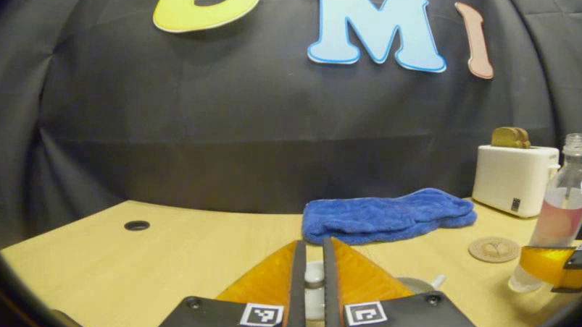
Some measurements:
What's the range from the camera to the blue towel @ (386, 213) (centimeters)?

It's 40 centimeters away.

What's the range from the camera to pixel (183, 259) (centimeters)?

It's 29 centimeters away.

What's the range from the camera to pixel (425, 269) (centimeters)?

It's 24 centimeters away.

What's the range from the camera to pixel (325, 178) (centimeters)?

It's 50 centimeters away.

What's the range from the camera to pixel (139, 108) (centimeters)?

It's 46 centimeters away.

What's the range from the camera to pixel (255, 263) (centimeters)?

It's 30 centimeters away.

